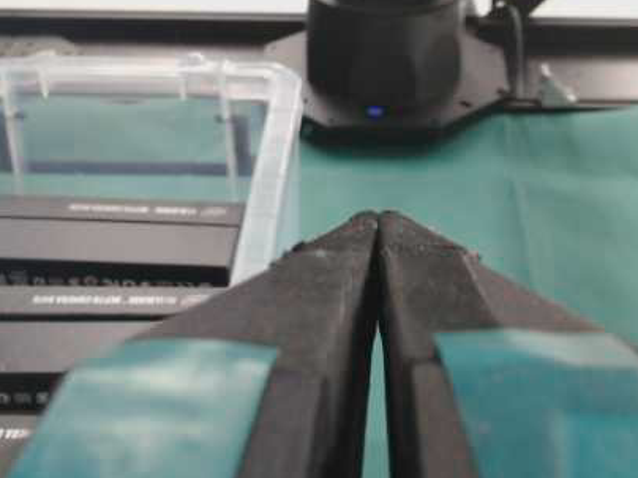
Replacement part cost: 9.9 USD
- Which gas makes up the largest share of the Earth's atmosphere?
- Nitrogen makes up the largest share of the Earth's atmosphere.
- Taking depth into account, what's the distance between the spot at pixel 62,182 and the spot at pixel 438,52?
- About 323 mm
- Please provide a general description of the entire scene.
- A gripper with dark fingers and teal patches extends over a green surface. To the left is a clear plastic bin with flat, dark grey and black items bearing light lettering. A dark, rounded device stands in the background.
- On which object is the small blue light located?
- On the dark device at the back.
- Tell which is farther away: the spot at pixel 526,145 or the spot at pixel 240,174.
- The spot at pixel 526,145
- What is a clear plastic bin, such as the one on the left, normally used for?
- It is normally used for storing and organising items.
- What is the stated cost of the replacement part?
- The stated cost of the replacement part is 9.9 USD.
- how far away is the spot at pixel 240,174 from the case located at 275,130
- About 70 mm
